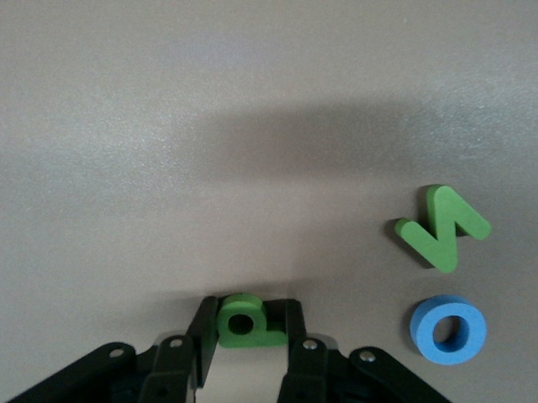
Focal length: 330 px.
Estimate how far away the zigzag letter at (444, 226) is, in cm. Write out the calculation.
True size ≈ 3.0 cm
Edges: (419, 253), (467, 202)
Apparent size = √((467 − 419)² + (253 − 202)²) = 70 px
Depth = focal length × true size ÷ apparent size = 330 × 3.0 ÷ 70 = 14.1 cm
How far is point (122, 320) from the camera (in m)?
0.157
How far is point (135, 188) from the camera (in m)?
0.146
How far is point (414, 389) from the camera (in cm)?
9.3
